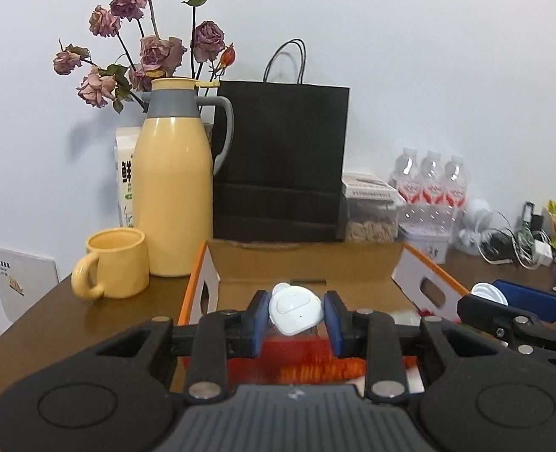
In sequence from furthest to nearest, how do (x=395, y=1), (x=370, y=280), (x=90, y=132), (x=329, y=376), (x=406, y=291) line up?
(x=90, y=132)
(x=395, y=1)
(x=370, y=280)
(x=406, y=291)
(x=329, y=376)

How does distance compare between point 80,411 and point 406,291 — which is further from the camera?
point 406,291

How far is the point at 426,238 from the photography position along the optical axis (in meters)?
0.571

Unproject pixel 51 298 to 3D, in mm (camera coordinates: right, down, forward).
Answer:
(-340, 108, 369)

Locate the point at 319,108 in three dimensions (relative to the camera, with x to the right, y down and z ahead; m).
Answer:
(0.073, -0.211, 0.534)

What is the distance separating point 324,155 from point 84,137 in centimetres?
60.8

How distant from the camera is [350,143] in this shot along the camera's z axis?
65.7cm

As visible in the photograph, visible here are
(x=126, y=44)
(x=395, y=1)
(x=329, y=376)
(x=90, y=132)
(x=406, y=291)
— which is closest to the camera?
(x=329, y=376)

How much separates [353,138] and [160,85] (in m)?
0.417

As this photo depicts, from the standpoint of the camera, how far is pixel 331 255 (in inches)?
18.75

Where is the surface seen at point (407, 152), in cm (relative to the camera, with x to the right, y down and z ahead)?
(27.9, -15.9, 62.3)

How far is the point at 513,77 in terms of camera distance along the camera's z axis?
1.872 ft

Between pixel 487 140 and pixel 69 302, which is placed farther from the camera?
pixel 487 140

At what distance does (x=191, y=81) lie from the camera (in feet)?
1.409

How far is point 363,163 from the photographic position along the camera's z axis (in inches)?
26.35

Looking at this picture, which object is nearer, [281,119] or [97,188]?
[281,119]

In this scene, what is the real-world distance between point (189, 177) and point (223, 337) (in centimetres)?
39.7

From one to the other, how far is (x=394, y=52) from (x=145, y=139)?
54.7 cm

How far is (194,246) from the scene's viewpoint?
1.585 feet

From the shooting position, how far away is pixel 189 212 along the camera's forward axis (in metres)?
0.465

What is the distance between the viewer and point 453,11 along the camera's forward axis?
536 millimetres

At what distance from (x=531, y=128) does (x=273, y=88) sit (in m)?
0.690

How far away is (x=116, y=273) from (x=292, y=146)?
0.369 meters
